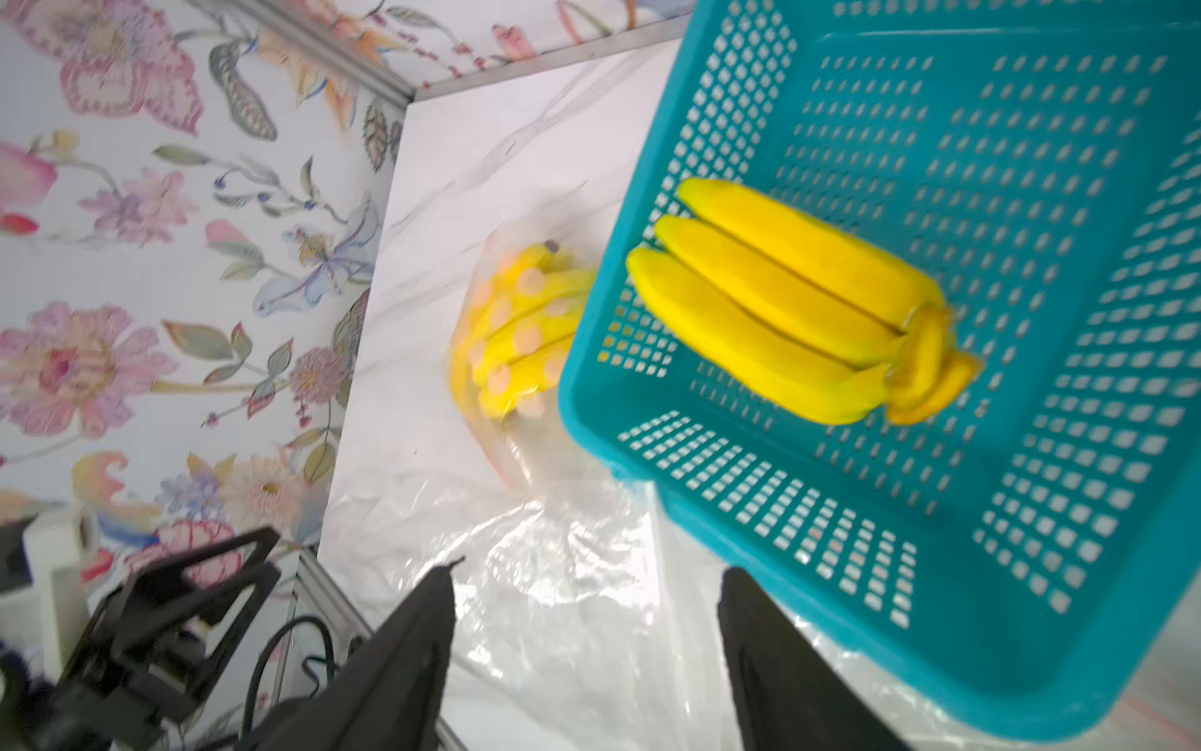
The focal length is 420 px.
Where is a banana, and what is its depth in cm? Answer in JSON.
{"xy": [785, 371], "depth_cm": 23.7}
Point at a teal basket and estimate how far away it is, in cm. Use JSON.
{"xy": [986, 543], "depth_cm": 22.0}
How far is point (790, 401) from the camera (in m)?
0.24
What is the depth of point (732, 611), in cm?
9.0
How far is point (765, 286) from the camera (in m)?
0.25
